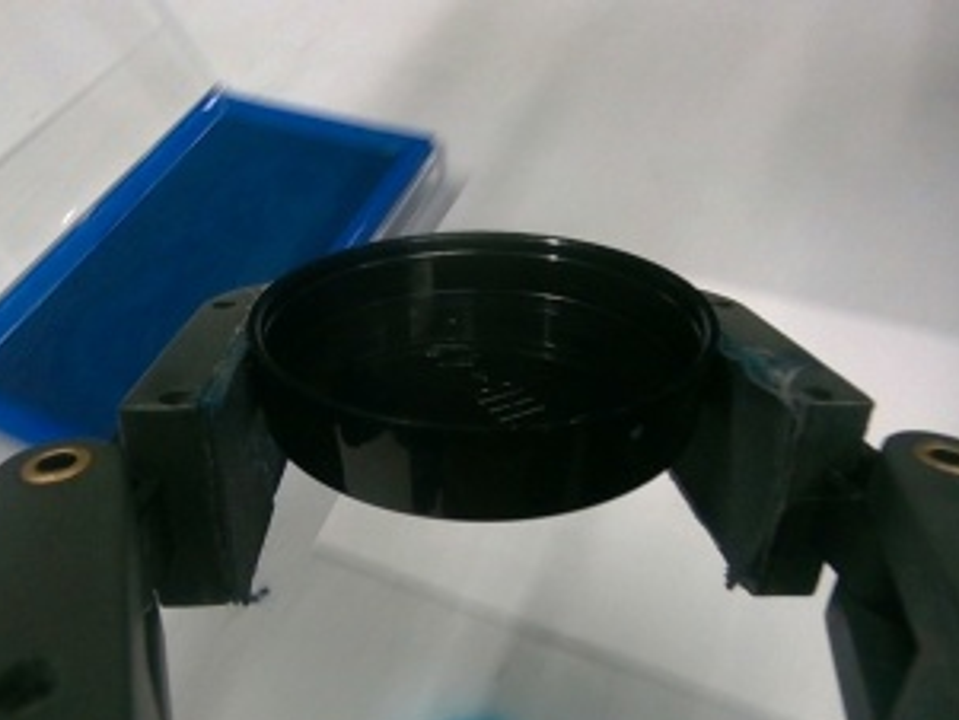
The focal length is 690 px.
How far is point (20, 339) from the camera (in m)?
0.179
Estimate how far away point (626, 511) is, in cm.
15.3
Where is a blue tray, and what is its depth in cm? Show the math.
Pixel: (269, 186)
Endpoints: (14, 434), (333, 123)
Span in pixels = √((333 − 14)² + (434 − 123)²) = 446 px
True span ≈ 12.9 cm
Distance = focal length × true span ÷ span in pixels = 690 × 12.9 ÷ 446 = 20.0 cm
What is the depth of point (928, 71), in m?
0.233
